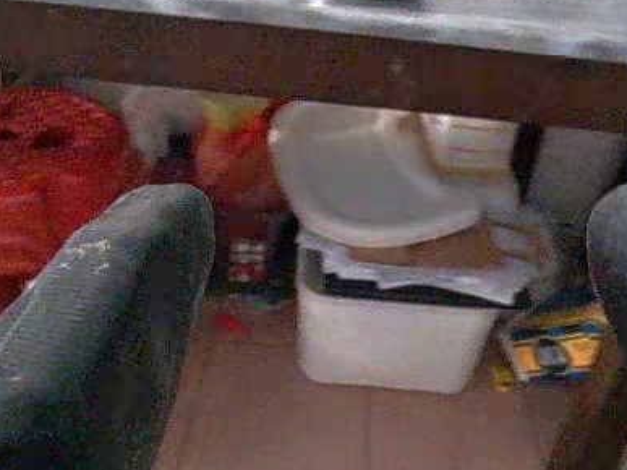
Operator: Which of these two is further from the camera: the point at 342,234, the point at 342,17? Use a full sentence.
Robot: As for the point at 342,234 and the point at 342,17, the farther away is the point at 342,234.
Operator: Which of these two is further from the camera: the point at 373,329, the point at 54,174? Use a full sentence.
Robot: As for the point at 373,329 and the point at 54,174, the farther away is the point at 373,329.
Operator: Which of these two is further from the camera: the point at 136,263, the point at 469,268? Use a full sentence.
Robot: As for the point at 136,263 and the point at 469,268, the farther away is the point at 469,268.
